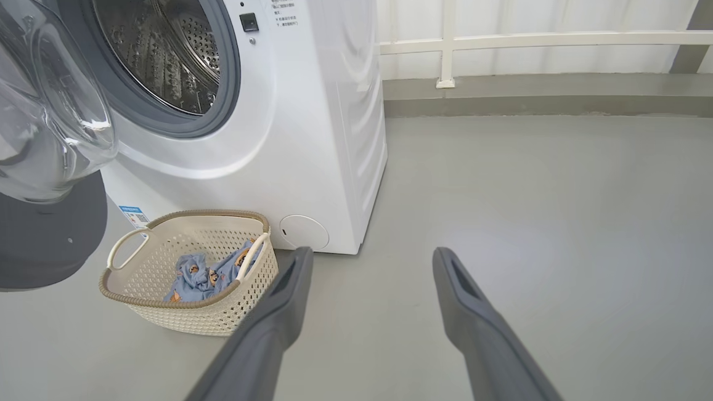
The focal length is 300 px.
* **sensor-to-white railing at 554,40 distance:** 1024 millimetres.
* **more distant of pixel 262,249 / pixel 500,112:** Pixel 500,112.
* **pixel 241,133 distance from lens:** 528 millimetres.
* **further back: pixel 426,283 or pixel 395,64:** Pixel 395,64.
